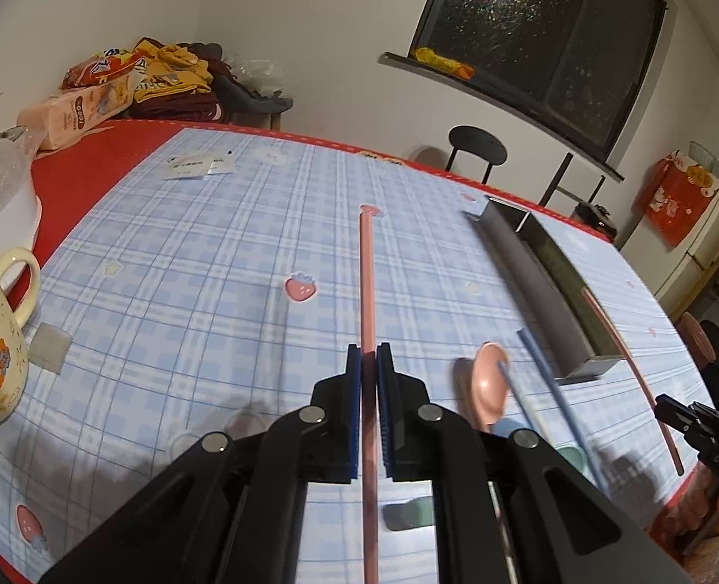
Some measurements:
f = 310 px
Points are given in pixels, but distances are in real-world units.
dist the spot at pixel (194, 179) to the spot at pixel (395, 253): 25cm.
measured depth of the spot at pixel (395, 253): 31cm.
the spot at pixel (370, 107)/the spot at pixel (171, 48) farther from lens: The spot at pixel (370, 107).
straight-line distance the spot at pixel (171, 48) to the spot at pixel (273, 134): 55cm.
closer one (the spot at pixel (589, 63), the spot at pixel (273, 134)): The spot at pixel (273, 134).
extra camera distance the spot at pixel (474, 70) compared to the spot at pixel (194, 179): 73cm.
